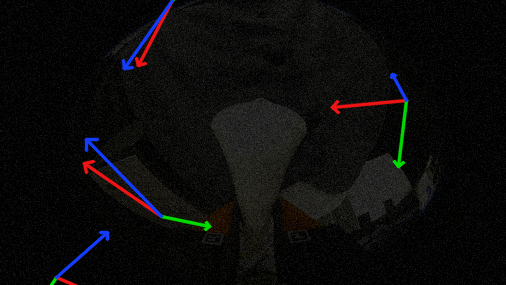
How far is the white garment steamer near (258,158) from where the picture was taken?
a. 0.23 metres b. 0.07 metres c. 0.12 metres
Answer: c
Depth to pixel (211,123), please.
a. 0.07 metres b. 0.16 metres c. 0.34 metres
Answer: b
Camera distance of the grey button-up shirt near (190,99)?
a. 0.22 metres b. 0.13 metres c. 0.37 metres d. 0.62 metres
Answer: b
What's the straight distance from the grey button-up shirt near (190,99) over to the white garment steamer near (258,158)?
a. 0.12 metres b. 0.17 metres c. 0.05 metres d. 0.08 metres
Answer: a
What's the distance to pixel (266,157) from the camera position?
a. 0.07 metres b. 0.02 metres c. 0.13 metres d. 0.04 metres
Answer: c
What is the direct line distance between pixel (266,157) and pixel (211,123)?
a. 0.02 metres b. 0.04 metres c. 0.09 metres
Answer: c
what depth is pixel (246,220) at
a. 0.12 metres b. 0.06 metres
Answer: a
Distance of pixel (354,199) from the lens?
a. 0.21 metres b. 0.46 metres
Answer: b
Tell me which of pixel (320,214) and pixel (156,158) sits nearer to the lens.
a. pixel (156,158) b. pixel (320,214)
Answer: a
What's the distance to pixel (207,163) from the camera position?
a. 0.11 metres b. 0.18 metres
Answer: b
